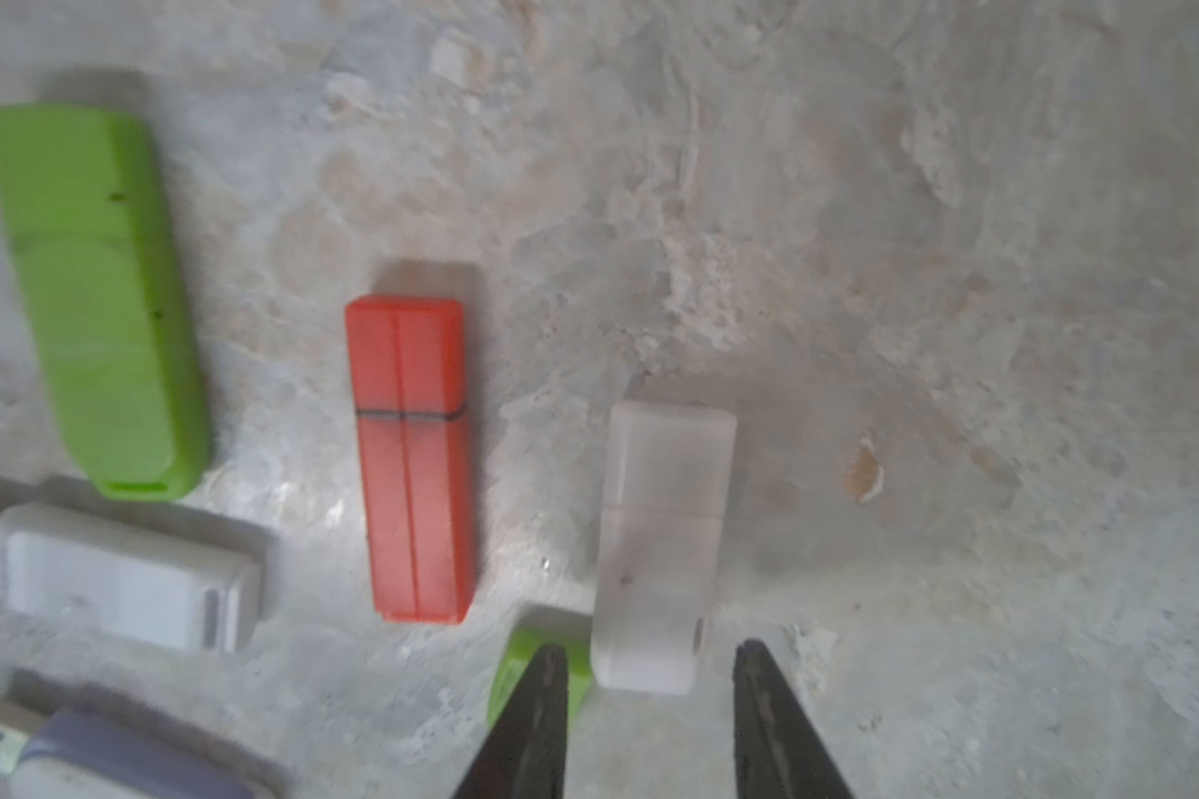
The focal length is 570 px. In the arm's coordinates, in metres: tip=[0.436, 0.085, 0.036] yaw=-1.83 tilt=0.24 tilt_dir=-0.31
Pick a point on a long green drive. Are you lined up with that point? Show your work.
Long green drive: at (94, 296)
Spot straight below the gripper: (653, 622)
Offset right in the picture ≈ -0.086 m
Offset up in the picture ≈ 0.057 m
Picture right, in the arm's axes = (cos(yaw), sin(yaw)) = (cos(-1.83), sin(-1.83)) = (-0.256, -0.967)
Picture up, in the arm's axes = (-sin(yaw), cos(yaw)) = (0.967, -0.256)
Move = offset right * picture right + offset up * picture up = -0.086 * (-0.256, -0.967) + 0.057 * (0.967, -0.256) = (0.077, 0.069) m
New position = tip + move = (0.436, 0.085) + (0.077, 0.069) = (0.513, 0.154) m
Distance to move = sqrt(0.077^2 + 0.069^2) = 0.103 m
Lined up (within 0.02 m)? 0.103 >= 0.02, so no
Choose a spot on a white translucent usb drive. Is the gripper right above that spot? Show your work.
White translucent usb drive: at (660, 543)
Spot straight below the gripper: (653, 622)
Offset right in the picture ≈ 0.001 m
Offset up in the picture ≈ 0.015 m
Picture right, in the arm's axes = (cos(yaw), sin(yaw)) = (cos(-1.83), sin(-1.83)) = (-0.256, -0.967)
Picture up, in the arm's axes = (-sin(yaw), cos(yaw)) = (0.967, -0.256)
Move = offset right * picture right + offset up * picture up = 0.001 * (-0.256, -0.967) + 0.015 * (0.967, -0.256) = (0.014, -0.005) m
New position = tip + move = (0.436, 0.085) + (0.014, -0.005) = (0.450, 0.080) m
Distance to move = sqrt(0.014^2 + (-0.005)^2) = 0.015 m
Lined up (within 0.02 m)? 0.015 < 0.02, so yes
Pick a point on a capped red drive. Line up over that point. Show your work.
Capped red drive: at (413, 458)
Spot straight below the gripper: (653, 622)
Offset right in the picture ≈ -0.040 m
Offset up in the picture ≈ 0.031 m
Picture right, in the arm's axes = (cos(yaw), sin(yaw)) = (cos(-1.83), sin(-1.83)) = (-0.256, -0.967)
Picture up, in the arm's axes = (-sin(yaw), cos(yaw)) = (0.967, -0.256)
Move = offset right * picture right + offset up * picture up = -0.040 * (-0.256, -0.967) + 0.031 * (0.967, -0.256) = (0.040, 0.031) m
New position = tip + move = (0.436, 0.085) + (0.040, 0.031) = (0.476, 0.116) m
Distance to move = sqrt(0.040^2 + 0.031^2) = 0.051 m
Lined up already (within 0.02 m)? 0.051 >= 0.02, so no
